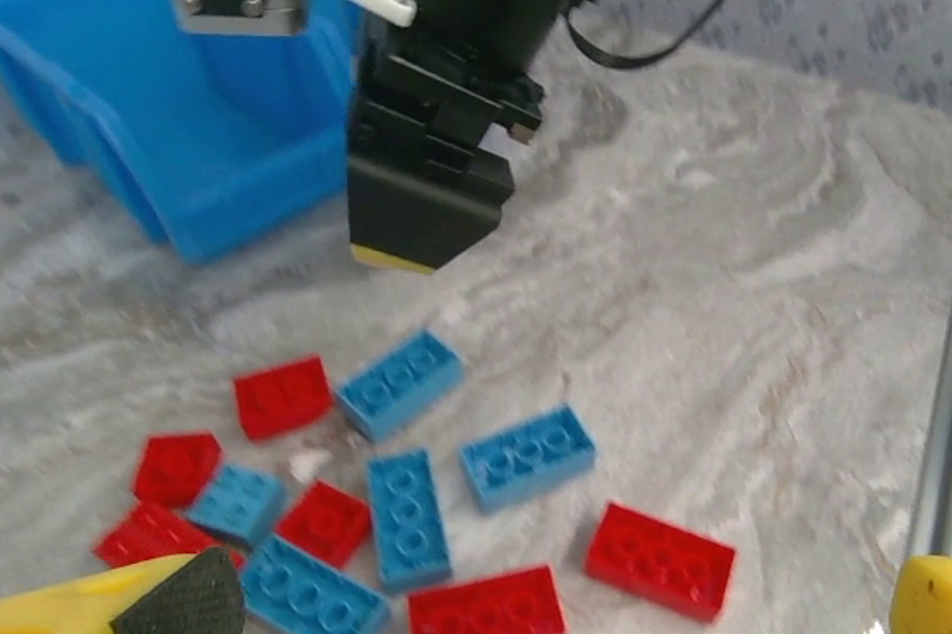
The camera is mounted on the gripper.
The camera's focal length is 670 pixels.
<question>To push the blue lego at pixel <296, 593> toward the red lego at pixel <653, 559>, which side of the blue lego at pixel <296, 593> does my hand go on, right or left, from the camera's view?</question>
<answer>left</answer>
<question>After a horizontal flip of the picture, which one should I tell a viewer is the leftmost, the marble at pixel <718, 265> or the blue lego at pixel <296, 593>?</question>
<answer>the marble</answer>
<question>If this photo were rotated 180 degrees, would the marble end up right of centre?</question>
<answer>no</answer>
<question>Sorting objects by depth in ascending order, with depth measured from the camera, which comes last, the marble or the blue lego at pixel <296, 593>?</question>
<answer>the marble</answer>
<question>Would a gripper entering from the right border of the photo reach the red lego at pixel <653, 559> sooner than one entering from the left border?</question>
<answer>yes</answer>
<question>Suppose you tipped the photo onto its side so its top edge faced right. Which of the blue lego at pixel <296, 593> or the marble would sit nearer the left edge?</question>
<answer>the blue lego</answer>
